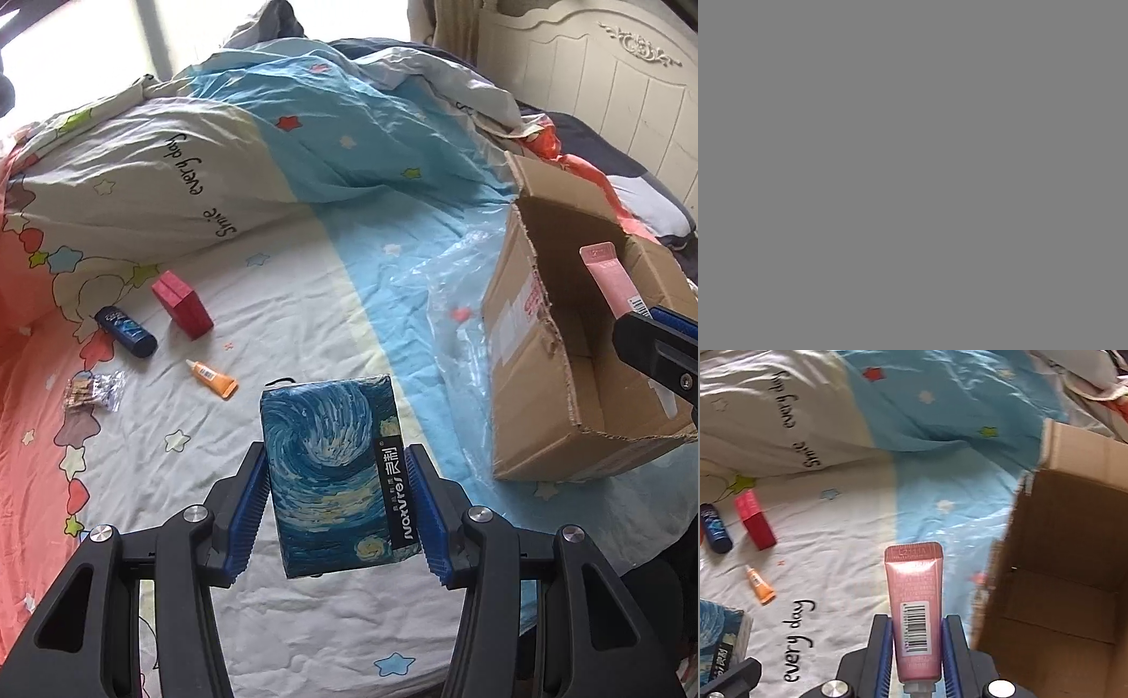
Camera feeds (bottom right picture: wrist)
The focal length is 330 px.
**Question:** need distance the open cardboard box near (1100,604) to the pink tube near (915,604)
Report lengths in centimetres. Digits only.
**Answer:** 34.6

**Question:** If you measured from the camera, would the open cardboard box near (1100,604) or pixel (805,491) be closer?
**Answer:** open cardboard box near (1100,604)

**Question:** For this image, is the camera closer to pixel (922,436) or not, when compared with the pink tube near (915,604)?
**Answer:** no

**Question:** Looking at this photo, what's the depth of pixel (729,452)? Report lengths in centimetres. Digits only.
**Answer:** 54.4

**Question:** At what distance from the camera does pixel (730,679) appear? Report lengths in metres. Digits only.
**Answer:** 0.133

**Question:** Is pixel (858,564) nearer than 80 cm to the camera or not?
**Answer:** yes

